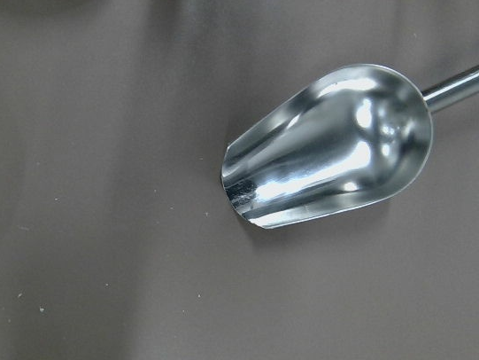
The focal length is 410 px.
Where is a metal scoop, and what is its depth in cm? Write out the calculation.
Pixel: (340, 148)
Endpoints: (335, 71), (372, 203)
Apparent size = √((372 − 335)² + (203 − 71)²) = 137 px
Real size ≈ 9.6 cm
Distance from the camera = focal length × real size ÷ apparent size = 410 × 9.6 ÷ 137 = 28.7 cm
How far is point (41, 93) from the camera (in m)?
0.310
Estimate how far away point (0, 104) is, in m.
0.308
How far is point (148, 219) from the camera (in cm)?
31.0
